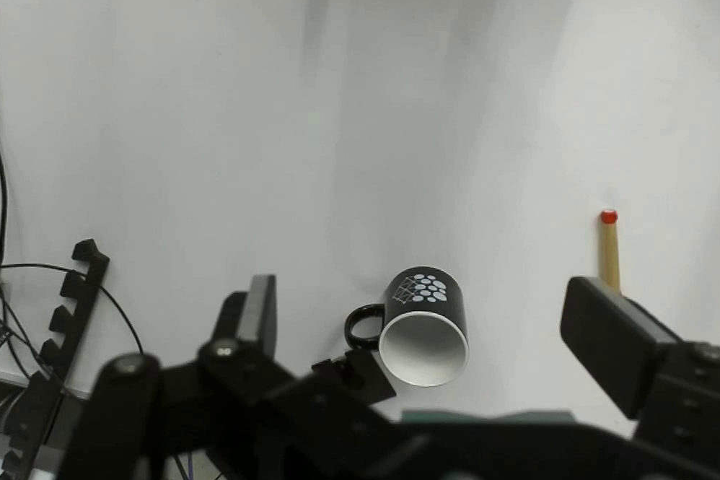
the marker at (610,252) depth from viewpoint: 53 centimetres
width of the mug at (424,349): 11 centimetres
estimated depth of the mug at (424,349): 52 centimetres
